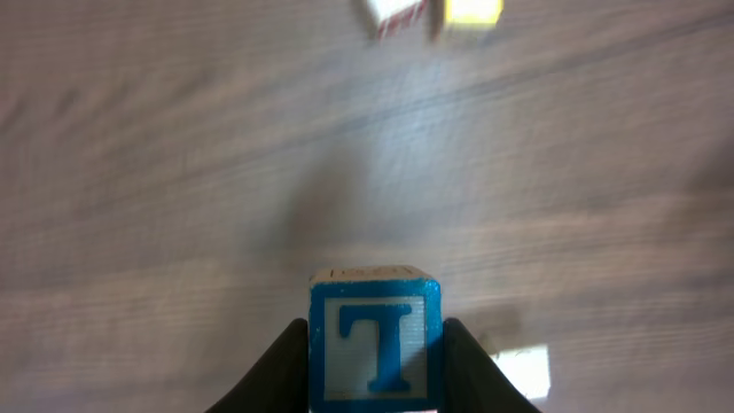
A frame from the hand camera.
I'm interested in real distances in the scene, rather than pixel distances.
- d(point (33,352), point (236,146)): 191 mm
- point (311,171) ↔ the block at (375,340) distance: 167 mm
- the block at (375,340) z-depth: 82 mm
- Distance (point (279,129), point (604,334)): 258 mm
